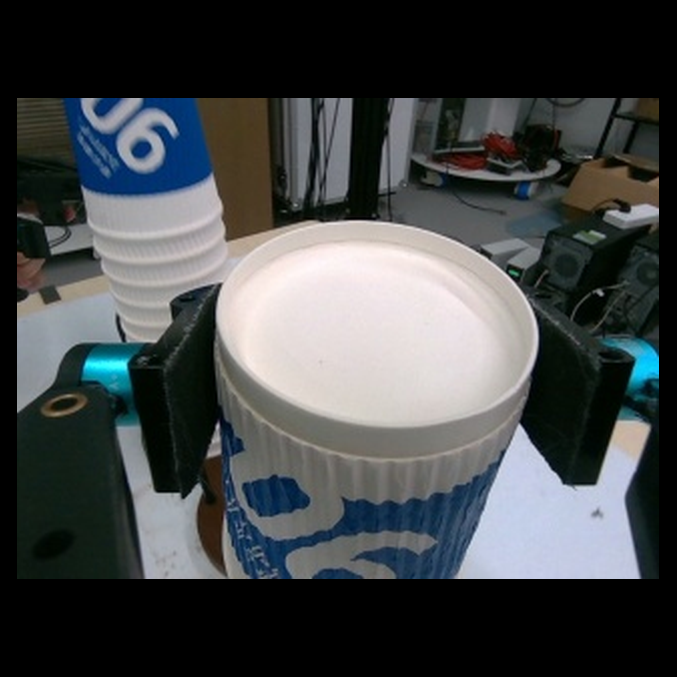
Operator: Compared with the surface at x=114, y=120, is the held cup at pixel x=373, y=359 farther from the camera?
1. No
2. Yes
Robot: 1
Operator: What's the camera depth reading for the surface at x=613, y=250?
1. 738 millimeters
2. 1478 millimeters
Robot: 2
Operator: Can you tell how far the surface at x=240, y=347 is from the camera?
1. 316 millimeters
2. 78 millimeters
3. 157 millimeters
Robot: 2
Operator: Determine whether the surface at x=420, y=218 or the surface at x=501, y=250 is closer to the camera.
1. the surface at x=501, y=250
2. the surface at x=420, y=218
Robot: 1
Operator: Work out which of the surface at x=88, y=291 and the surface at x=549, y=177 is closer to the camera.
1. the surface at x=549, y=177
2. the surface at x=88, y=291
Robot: 2
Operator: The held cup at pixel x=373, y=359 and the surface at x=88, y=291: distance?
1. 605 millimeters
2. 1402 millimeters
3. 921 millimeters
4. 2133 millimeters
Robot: 1
